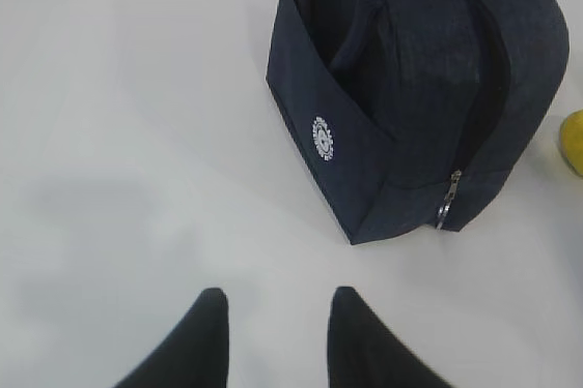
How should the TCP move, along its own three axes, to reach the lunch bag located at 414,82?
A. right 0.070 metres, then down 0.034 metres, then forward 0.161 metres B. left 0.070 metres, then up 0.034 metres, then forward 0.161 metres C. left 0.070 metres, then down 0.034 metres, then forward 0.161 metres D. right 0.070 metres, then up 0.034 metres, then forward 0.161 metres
D
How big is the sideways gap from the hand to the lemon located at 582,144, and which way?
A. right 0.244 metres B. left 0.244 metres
A
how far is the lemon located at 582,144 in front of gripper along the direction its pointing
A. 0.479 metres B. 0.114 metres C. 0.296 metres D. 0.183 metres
C
